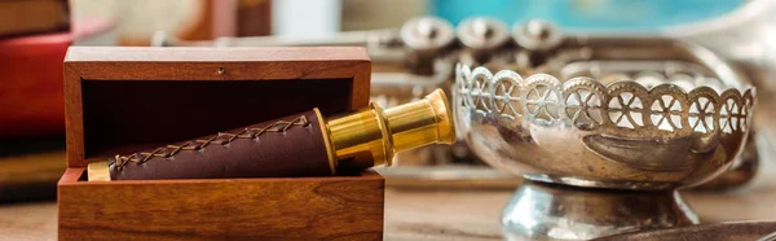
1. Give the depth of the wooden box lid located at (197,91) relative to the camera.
roughly 92.2 centimetres
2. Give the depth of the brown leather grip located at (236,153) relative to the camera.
roughly 85.5 centimetres
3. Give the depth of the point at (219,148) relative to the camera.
roughly 85.8 centimetres
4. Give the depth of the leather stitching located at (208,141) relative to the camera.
roughly 86.5 centimetres
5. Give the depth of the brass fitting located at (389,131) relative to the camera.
roughly 87.8 centimetres
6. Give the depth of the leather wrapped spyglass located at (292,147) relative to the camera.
roughly 85.7 centimetres
